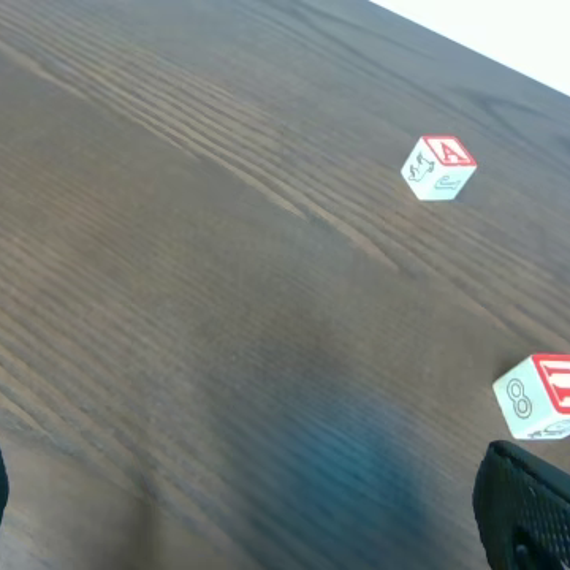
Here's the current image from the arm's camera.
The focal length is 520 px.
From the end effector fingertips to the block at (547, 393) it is 8 in.
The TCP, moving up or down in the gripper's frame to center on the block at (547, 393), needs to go 3 in down.
